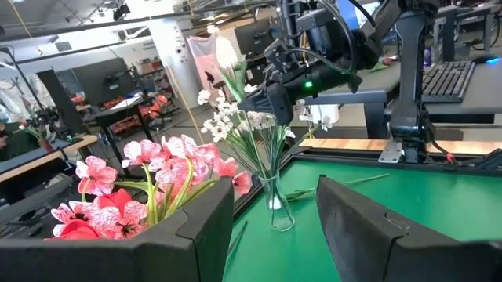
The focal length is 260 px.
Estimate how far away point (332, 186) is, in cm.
9.2
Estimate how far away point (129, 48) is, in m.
5.24
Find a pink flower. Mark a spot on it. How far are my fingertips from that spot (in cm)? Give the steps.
Where the fingertips would meet: at (276, 187), depth ≈ 11.0 cm
Pink flower: at (98, 175), depth ≈ 22.9 cm
Ahead = object depth − fingertip depth = 22.9 − 11.0 = 11.9 cm
Right of the fingertips ≈ -15.0 cm
Down from the fingertips ≈ 1.0 cm
Distance = √(ahead² + right² + down²) = √(11.9² + (-15.0)² + 1.0²) = 19.2 cm
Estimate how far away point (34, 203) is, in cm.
213.9
